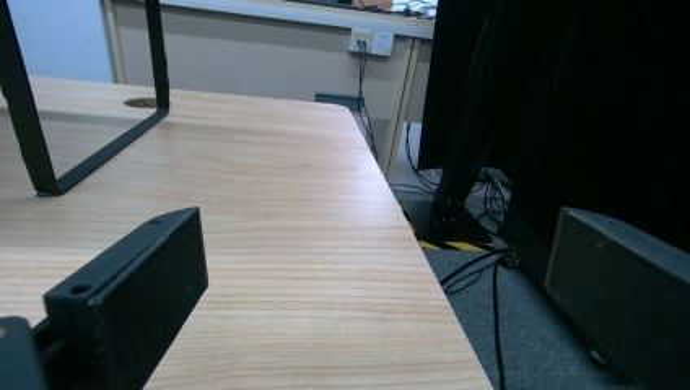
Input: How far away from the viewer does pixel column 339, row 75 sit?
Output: 143.7 cm
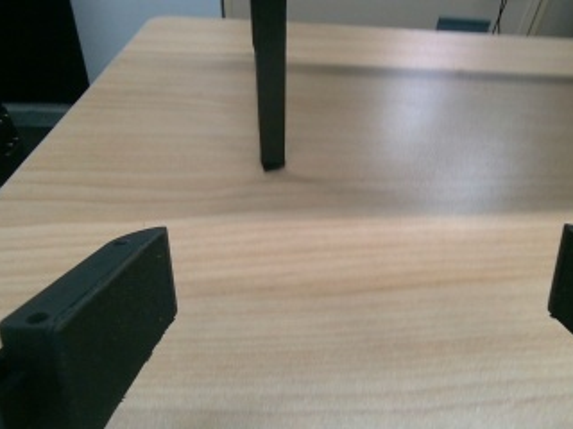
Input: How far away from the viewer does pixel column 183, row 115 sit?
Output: 25.1 cm
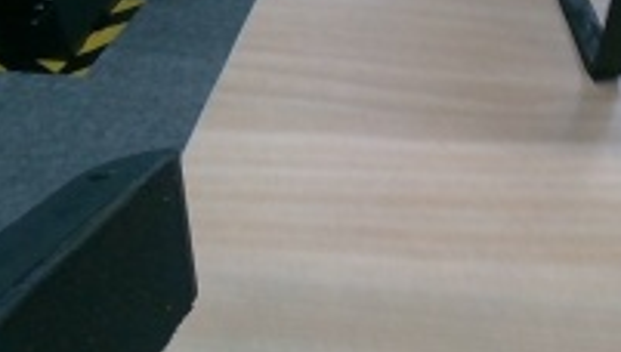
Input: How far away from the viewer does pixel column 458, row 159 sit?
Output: 17.7 cm
